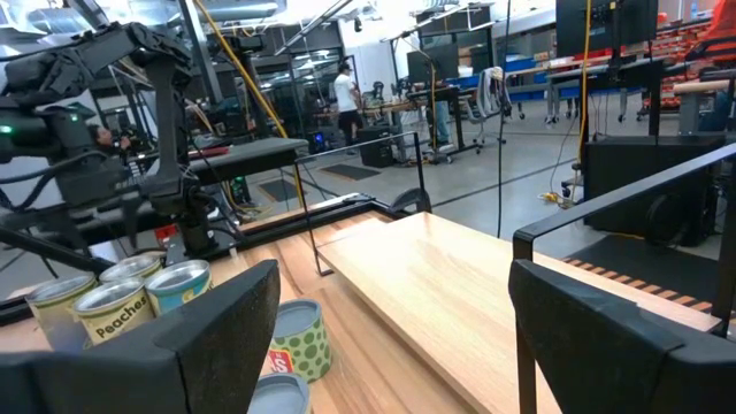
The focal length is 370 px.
Does a push to the right in the image carry the green-labelled can at pixel (300, 352) away from or toward the silver-topped can at pixel (179, 282)?
Answer: away from
Tap the green-labelled can at pixel (300, 352) on its left side, camera view. Does the green-labelled can at pixel (300, 352) end up closer or farther, relative to the silver-topped can at pixel (179, 282)?
Answer: farther
